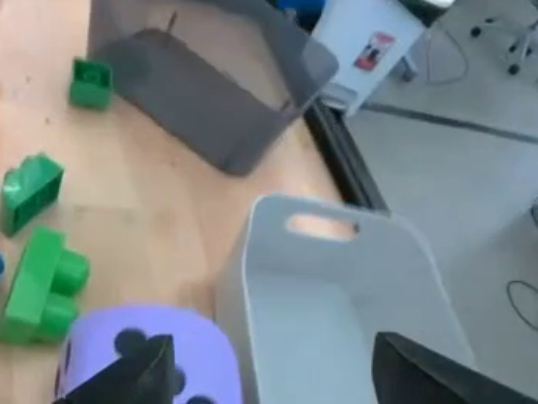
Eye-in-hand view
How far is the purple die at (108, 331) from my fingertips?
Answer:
13.8 cm
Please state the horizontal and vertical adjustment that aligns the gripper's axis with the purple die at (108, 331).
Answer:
left 6.4 cm; down 5.4 cm
